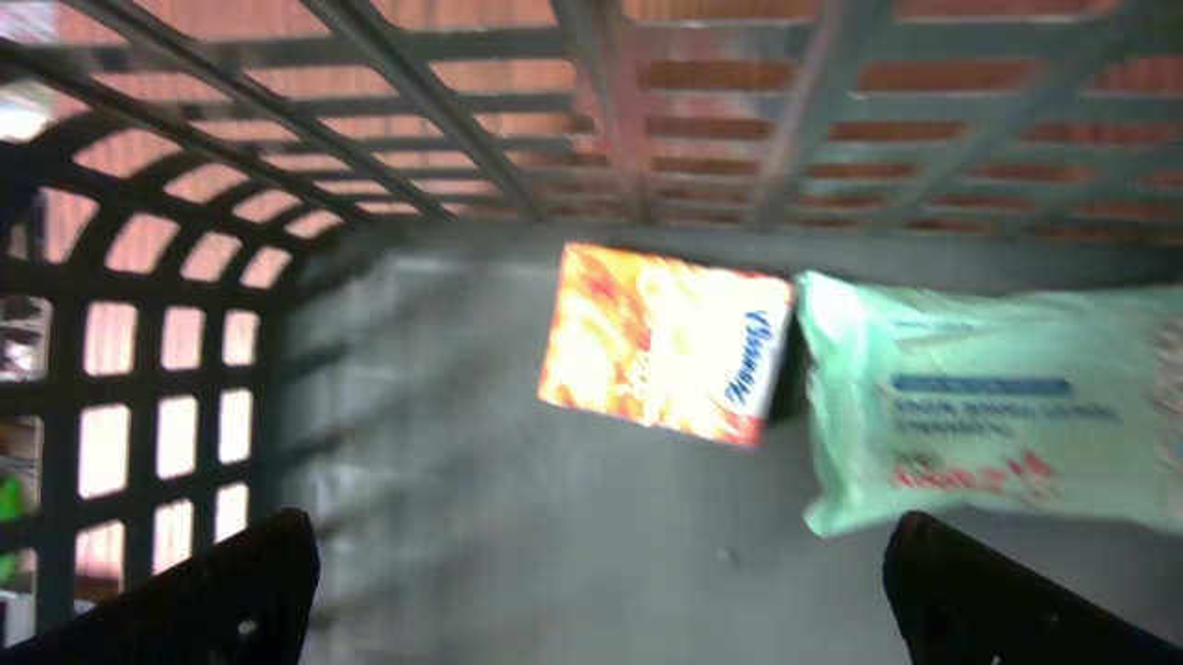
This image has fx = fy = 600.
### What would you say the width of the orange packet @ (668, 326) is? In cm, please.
7.1

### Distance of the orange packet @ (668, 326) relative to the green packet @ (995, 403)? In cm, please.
9.7

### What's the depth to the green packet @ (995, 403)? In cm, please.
17.2

